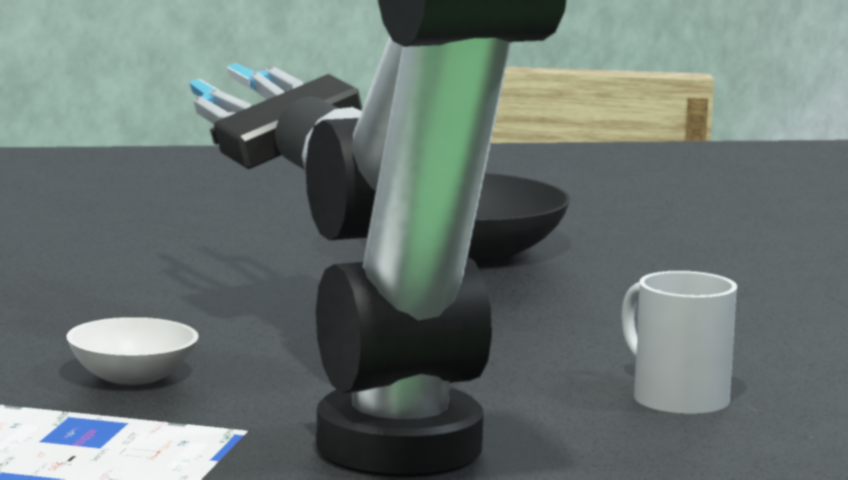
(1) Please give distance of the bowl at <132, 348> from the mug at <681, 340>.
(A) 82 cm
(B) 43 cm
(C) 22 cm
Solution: B
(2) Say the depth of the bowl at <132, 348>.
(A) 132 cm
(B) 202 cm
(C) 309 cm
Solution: B
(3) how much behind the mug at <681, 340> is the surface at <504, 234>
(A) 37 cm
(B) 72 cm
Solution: A
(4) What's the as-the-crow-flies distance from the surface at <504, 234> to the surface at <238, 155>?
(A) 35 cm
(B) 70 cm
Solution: A
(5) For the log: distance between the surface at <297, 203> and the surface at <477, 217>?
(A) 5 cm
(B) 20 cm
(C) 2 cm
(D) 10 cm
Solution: B
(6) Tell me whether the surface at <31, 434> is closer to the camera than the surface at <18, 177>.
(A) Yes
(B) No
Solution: A
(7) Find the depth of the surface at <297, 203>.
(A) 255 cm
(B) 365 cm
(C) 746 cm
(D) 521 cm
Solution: A
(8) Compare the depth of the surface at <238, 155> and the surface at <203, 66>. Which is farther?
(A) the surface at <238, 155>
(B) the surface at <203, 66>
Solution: B
